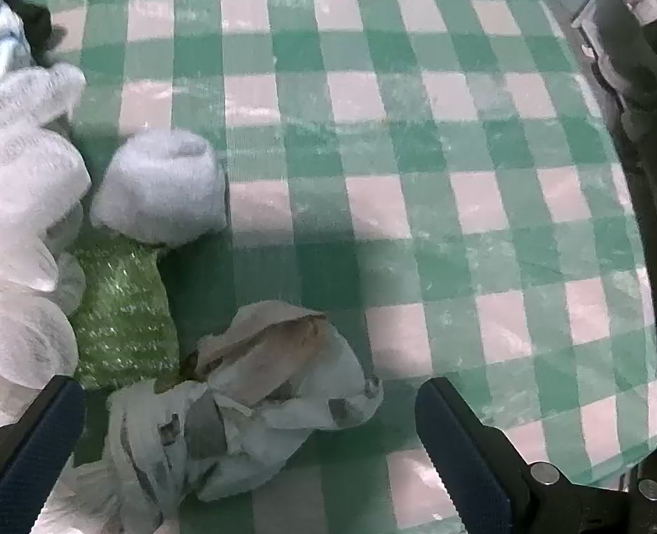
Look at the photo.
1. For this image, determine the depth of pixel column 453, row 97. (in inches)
~9.6 in
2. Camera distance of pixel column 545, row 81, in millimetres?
~250 mm
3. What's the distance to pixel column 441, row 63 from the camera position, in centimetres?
~24.9 cm
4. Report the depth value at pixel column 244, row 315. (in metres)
~0.179 m
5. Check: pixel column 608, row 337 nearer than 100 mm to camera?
no
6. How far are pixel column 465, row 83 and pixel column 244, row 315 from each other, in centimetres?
~19.7 cm
